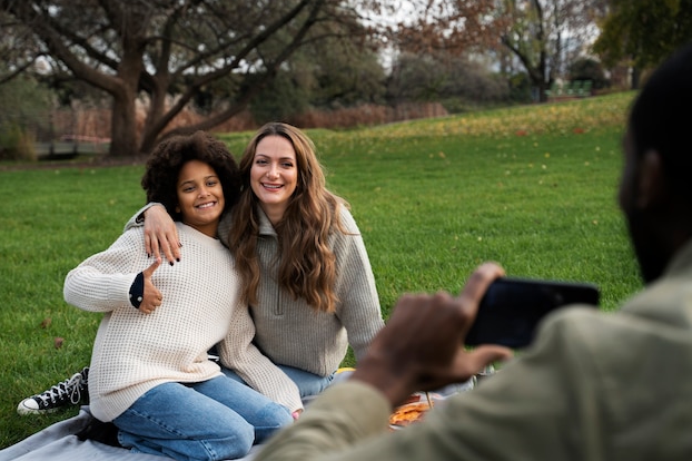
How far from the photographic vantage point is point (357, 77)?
3622 cm

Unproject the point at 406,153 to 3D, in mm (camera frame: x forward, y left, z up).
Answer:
(17314, -1243, 1585)

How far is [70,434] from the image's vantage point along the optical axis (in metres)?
4.08

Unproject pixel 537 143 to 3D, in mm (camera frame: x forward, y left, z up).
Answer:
(17095, -3883, 1767)

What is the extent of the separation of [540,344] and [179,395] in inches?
114

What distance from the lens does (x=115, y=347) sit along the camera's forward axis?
3.78 m

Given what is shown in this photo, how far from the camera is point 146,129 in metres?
20.8

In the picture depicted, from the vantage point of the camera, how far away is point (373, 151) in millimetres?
18204

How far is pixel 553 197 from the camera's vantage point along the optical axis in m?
10.1

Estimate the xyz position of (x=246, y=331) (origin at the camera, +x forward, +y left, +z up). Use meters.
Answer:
(4.23, 0.50, -0.50)

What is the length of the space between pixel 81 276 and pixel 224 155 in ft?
2.94

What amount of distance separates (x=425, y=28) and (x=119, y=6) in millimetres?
6167

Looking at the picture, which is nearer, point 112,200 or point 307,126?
point 112,200

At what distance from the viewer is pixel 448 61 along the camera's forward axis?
20315 millimetres

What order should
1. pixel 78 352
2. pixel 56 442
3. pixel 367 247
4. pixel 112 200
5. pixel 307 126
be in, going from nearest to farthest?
pixel 56 442 → pixel 78 352 → pixel 367 247 → pixel 112 200 → pixel 307 126

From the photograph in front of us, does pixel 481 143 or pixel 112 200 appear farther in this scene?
pixel 481 143

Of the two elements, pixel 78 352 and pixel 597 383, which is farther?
pixel 78 352

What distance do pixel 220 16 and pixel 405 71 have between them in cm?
2255

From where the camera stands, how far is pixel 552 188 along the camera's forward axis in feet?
35.7

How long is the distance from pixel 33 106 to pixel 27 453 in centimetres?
2519

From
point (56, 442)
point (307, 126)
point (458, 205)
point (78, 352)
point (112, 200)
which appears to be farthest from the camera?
point (307, 126)

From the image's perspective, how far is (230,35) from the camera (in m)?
21.1

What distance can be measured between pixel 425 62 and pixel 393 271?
35.0m
